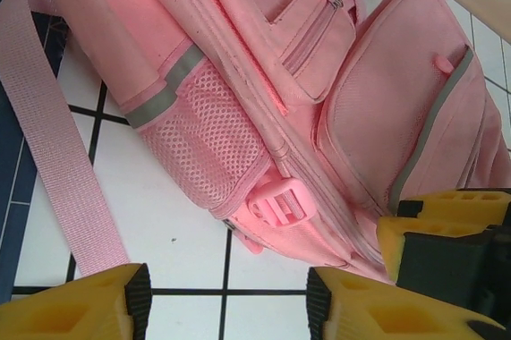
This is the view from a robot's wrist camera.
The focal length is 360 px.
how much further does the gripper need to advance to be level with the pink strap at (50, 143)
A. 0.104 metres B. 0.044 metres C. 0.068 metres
A. 0.104 metres
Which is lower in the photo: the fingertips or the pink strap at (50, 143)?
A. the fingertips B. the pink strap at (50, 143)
A. the fingertips
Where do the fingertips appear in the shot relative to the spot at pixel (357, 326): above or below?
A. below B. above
B. above
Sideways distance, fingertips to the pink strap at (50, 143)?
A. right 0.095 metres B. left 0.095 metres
B. left 0.095 metres
